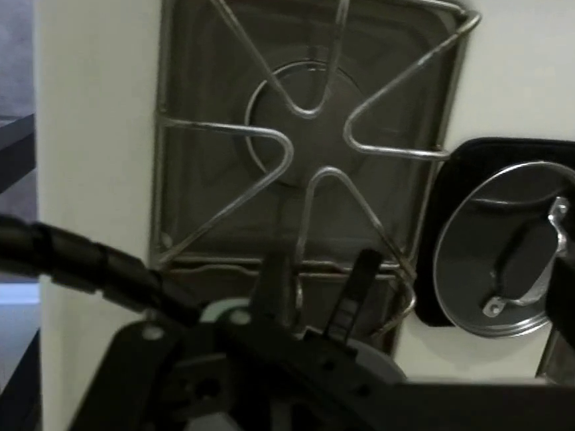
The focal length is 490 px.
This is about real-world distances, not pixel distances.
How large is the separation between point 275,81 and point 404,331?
250mm

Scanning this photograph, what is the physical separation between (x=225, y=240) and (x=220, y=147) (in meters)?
0.076

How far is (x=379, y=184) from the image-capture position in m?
0.397

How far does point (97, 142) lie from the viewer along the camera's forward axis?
33.5cm

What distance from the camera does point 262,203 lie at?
1.251 feet

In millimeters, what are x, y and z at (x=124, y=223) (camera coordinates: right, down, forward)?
(-115, 6, 356)

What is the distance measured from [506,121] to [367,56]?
5.07 inches

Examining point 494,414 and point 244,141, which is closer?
point 494,414

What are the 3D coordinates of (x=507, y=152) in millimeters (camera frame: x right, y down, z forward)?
(181, -52, 389)

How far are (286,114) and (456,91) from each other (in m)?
0.135

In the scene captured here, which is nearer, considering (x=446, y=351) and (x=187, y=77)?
(x=187, y=77)

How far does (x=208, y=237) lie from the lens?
1.262 ft

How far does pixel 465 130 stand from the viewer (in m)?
0.384

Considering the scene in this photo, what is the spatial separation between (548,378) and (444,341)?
5.72 inches

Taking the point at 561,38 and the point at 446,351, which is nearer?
the point at 561,38

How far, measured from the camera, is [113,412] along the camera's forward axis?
87mm

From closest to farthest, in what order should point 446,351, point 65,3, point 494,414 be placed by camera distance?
point 494,414 → point 65,3 → point 446,351

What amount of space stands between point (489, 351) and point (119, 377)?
1.476 feet

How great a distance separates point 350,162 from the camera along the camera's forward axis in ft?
1.250

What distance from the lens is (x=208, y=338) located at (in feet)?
0.379

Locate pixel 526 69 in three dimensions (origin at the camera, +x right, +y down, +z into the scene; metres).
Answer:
(0.190, -0.116, 0.375)

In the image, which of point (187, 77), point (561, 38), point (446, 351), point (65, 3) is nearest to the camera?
point (65, 3)

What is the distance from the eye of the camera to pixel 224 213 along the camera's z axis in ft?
1.115
